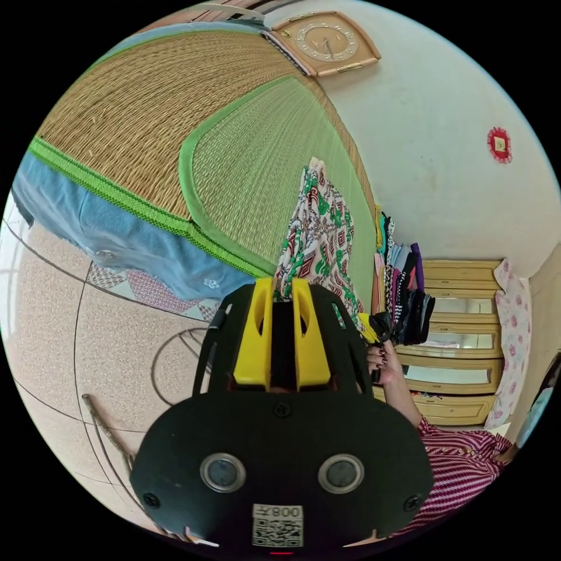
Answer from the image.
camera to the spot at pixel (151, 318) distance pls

I'd estimate 60.6 cm.

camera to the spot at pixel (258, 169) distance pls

I'd estimate 23.7 cm.

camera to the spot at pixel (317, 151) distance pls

I'd estimate 42.0 cm.

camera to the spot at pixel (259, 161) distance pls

I'd estimate 23.8 cm.

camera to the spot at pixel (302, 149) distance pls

I'd estimate 35.4 cm.

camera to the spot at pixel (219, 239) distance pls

I'd estimate 18.6 cm.

